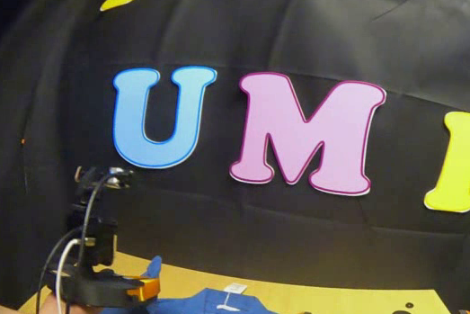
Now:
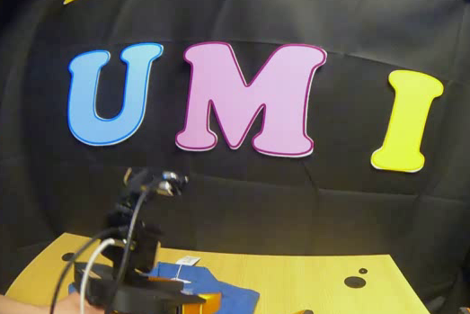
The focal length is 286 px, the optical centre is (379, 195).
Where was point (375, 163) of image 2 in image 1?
[428, 203]
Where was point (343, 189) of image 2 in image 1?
[396, 227]
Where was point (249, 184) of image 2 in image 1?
[304, 219]
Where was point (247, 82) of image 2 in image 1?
[306, 117]
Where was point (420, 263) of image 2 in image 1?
[463, 298]
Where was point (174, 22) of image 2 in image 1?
[228, 47]
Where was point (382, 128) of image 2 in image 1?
[436, 169]
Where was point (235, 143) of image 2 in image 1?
[292, 178]
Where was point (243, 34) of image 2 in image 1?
[301, 67]
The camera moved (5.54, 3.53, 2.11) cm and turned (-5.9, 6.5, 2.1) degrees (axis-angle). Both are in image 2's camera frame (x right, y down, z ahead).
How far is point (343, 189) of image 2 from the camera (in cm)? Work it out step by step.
Match in image 1: (396, 227)
Lens distortion: too large to triangulate
Depth by eye ≈ 74.7 cm
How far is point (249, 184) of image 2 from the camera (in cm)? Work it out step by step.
Match in image 1: (304, 219)
Lens distortion: too large to triangulate
Depth by eye ≈ 66.4 cm
